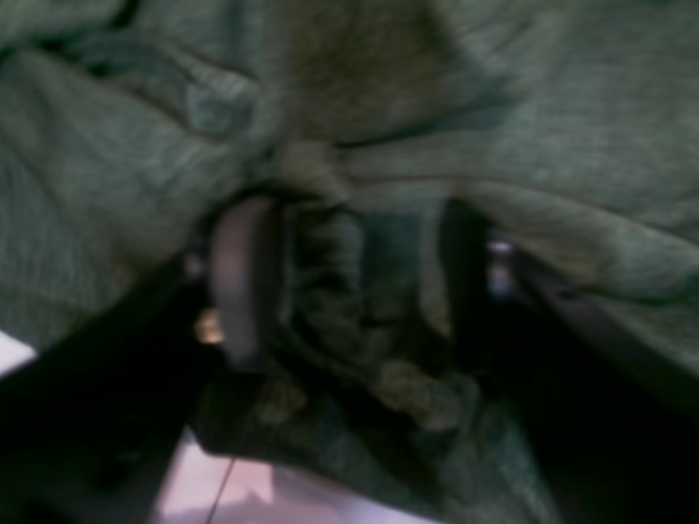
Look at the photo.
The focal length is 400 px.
Q1. the depth at the point at (255, 116)? Answer in cm. No need to be exact.
A1. 10 cm

Q2. Compute the depth of the point at (253, 113) in camera coordinates. Answer in cm. No need to be exact.
A2. 10 cm

Q3. From where this photo was taken, how far away is the point at (319, 176)? Answer in cm. No need to be exact.
A3. 11 cm

